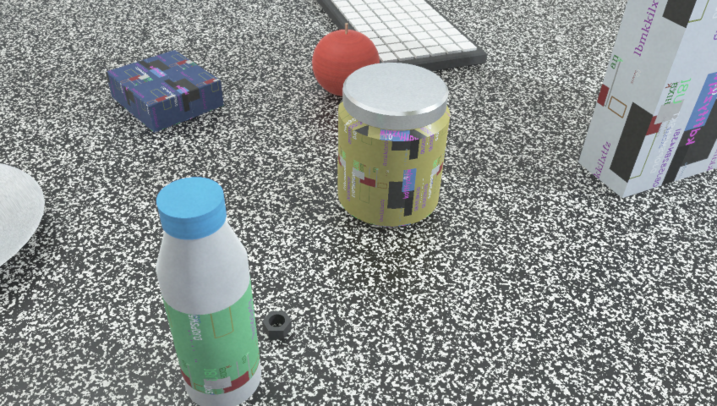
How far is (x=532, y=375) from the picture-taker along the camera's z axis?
0.379 m

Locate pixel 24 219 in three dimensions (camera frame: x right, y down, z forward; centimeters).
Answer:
(-24.4, 1.2, 45.5)

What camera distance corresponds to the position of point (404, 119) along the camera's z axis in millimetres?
417

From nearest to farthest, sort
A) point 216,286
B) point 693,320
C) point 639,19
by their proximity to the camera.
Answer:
point 216,286 → point 693,320 → point 639,19

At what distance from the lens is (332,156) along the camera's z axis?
552 mm

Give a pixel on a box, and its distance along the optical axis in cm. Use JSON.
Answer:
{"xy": [165, 90], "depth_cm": 57.7}

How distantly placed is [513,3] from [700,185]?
0.404 meters

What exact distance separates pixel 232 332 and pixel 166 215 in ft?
0.257

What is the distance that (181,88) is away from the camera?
58.0 cm

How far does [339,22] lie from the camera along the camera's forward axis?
0.747 metres

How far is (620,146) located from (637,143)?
1.8cm

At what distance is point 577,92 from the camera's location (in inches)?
25.70

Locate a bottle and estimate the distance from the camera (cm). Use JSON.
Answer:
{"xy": [207, 294], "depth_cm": 29.6}

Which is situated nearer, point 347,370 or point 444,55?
point 347,370

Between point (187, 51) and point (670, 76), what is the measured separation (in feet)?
1.624

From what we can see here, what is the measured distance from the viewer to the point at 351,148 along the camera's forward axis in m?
0.444

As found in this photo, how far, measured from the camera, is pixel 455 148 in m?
0.567

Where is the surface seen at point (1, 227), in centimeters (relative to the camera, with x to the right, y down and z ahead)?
(-26.4, 1.8, 46.2)

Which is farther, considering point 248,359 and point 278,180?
point 278,180
